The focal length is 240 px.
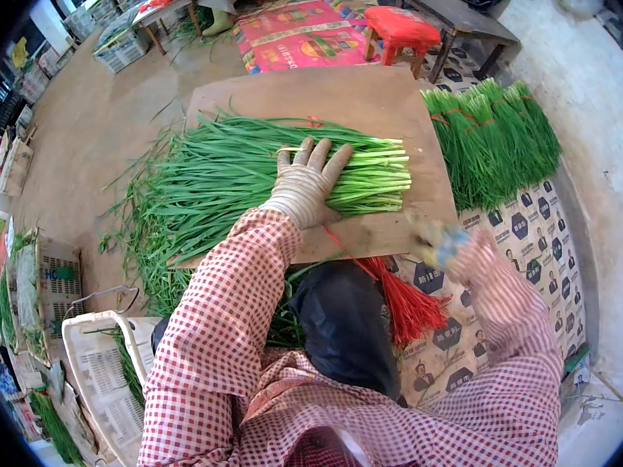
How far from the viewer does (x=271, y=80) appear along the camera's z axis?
49.2 cm

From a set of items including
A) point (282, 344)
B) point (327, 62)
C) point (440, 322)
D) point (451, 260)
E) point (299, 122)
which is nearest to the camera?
point (451, 260)

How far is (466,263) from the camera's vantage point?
0.27m

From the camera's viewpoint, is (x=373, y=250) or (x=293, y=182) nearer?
(x=293, y=182)

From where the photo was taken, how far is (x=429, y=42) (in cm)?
66.5

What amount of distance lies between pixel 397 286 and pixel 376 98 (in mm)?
570

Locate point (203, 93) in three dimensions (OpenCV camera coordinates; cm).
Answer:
(-28.9, -36.5, 50.2)

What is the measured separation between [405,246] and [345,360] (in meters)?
0.21

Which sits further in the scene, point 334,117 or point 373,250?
point 334,117

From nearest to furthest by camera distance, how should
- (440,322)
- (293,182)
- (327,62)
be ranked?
(293,182)
(440,322)
(327,62)

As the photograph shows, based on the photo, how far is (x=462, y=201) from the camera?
0.76 meters

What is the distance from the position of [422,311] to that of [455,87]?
1.15m

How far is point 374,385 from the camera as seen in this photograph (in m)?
0.34

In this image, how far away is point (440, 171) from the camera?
0.43 m

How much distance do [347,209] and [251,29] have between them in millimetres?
1526

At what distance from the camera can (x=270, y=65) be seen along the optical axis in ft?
3.23

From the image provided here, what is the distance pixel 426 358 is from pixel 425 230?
640mm

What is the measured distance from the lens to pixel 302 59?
99.6cm

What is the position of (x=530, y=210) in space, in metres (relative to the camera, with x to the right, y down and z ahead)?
(1.081, -0.107, 0.802)

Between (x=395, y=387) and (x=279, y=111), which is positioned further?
(x=279, y=111)

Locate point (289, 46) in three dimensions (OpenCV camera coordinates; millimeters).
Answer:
(-136, -1037, 1029)

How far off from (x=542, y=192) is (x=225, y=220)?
1469mm

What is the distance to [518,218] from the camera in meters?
0.80
